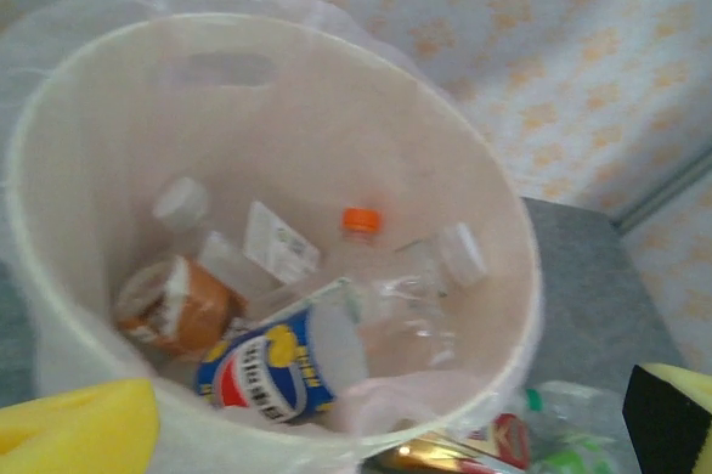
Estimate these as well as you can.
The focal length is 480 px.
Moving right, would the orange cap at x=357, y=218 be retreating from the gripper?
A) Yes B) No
B

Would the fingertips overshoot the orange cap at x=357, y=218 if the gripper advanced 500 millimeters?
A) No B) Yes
B

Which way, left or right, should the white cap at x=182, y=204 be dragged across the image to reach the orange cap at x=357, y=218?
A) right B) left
A

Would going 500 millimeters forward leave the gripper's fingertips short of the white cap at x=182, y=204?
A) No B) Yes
A

